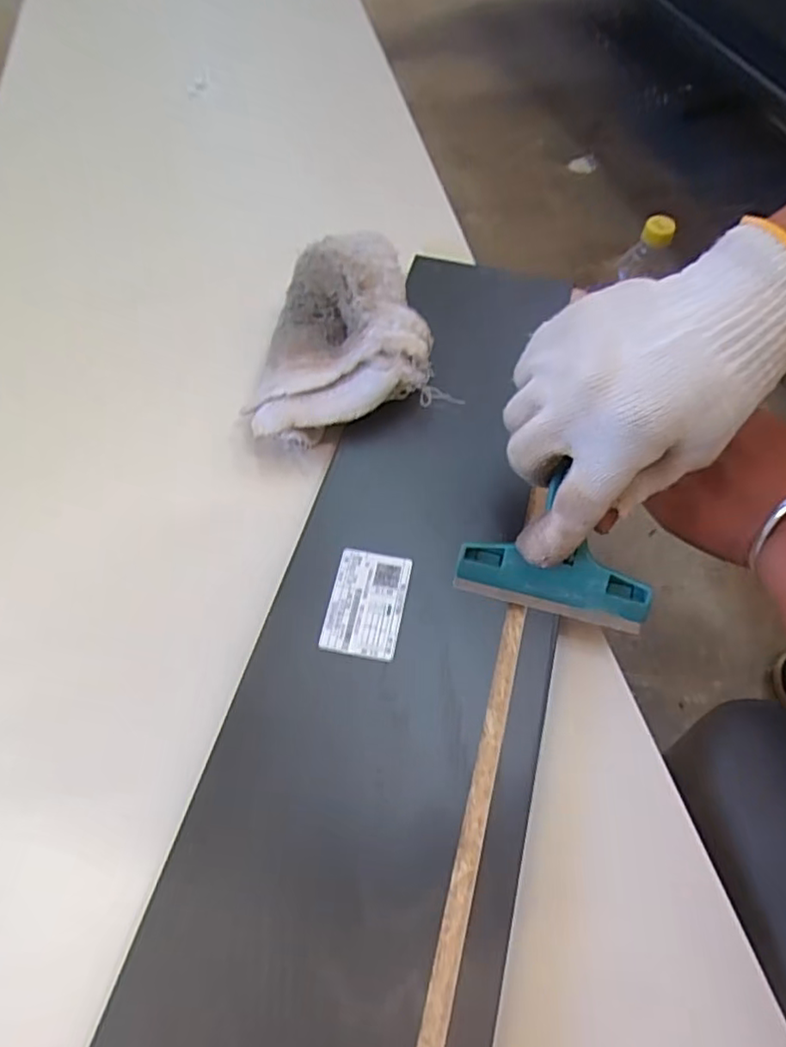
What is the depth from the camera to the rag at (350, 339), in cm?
43.4
